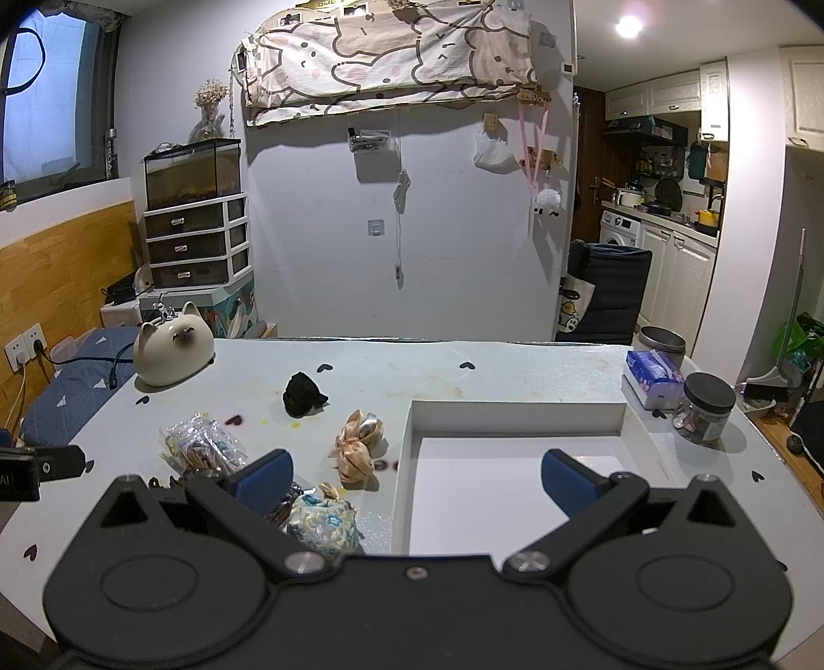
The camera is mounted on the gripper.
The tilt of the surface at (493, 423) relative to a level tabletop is 81 degrees.
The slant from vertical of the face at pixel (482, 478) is 89 degrees.
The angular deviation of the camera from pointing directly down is 64 degrees.
